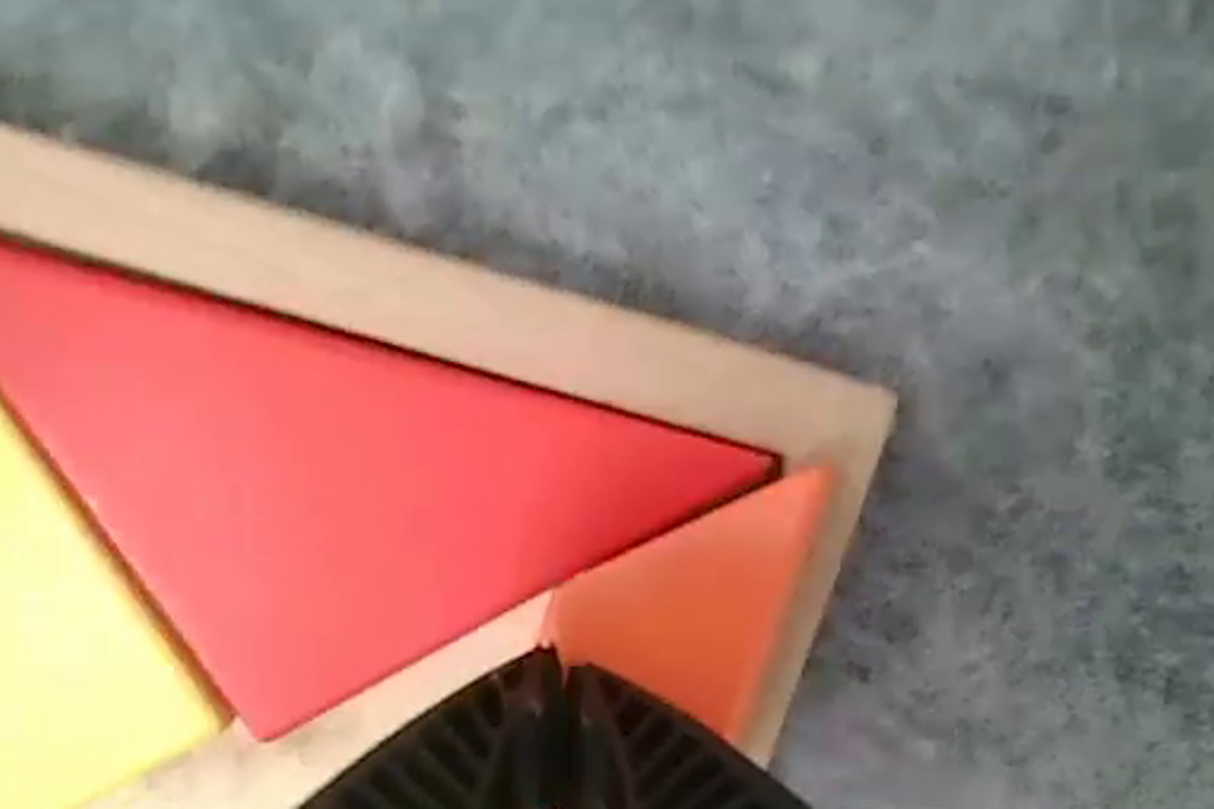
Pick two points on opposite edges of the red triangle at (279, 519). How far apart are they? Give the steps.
Physical span ≈ 4.5 cm
Edge pixels: (228, 700), (333, 332)
Span in the image = √((333 − 228)² + (700 − 332)²) = 383 px
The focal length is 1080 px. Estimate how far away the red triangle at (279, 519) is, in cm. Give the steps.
Depth = focal length × physical span ÷ span in the image = 1080 × 4.5 ÷ 383 = 12.7 cm
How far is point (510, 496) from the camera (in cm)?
12.1
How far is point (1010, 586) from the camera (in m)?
0.132
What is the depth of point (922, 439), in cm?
12.8
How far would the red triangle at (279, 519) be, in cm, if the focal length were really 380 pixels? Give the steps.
Depth = focal length × physical span ÷ span in the image = 380 × 4.5 ÷ 383 = 4.5 cm
